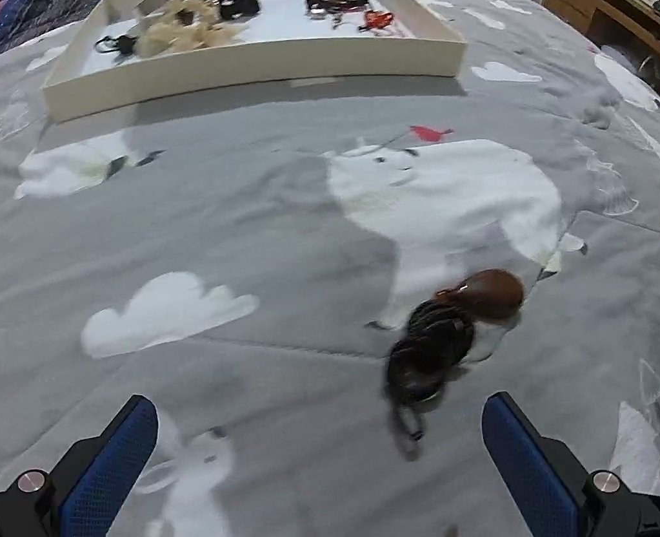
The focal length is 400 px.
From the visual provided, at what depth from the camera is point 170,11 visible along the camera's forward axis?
288 millimetres

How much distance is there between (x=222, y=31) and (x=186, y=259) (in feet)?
0.728

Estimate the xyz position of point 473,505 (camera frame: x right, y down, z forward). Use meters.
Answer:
(0.057, 0.091, 0.128)

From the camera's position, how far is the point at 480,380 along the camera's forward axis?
0.157 metres

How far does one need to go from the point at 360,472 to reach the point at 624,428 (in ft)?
0.444

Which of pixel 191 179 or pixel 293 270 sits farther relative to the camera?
pixel 191 179

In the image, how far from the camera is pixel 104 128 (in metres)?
0.235

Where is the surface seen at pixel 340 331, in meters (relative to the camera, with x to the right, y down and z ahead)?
(0.004, 0.026, 0.166)

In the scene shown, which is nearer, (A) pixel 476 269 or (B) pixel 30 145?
(A) pixel 476 269

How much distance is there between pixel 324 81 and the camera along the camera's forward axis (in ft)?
0.897

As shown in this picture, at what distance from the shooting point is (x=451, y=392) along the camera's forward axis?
0.505 ft

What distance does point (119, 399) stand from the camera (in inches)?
5.55

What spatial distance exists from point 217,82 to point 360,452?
0.829 ft

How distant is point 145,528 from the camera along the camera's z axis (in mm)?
114

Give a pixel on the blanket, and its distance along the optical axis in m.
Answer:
[189, 238], 0.187 m

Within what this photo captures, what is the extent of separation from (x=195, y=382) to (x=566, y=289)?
18.9 centimetres

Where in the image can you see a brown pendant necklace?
(453, 322)

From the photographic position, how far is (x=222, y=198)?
0.202m

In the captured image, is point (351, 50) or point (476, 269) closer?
point (476, 269)
